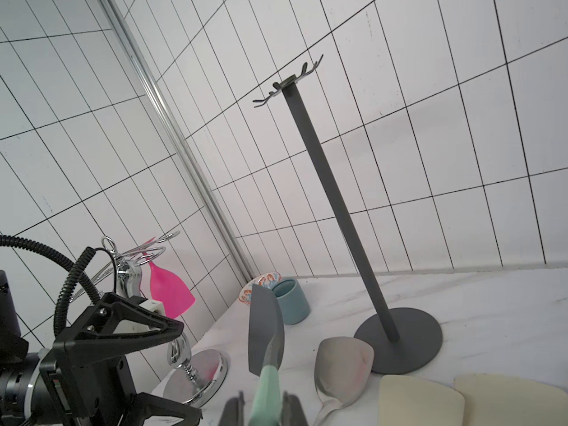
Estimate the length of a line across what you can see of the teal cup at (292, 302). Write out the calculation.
Physical size ≈ 9.7 cm
Edges: (283, 278), (299, 321)
Size in the image = √((299 − 283)² + (321 − 278)²) = 46 px
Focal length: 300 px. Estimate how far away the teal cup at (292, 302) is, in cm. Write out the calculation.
Depth = focal length × physical size ÷ size in the image = 300 × 9.7 ÷ 46 = 63.3 cm
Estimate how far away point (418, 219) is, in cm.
59.6
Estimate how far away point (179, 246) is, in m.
0.874
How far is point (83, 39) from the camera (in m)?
0.751
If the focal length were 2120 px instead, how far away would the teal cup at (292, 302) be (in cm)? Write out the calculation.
Depth = focal length × physical size ÷ size in the image = 2120 × 9.7 ÷ 46 = 447.0 cm
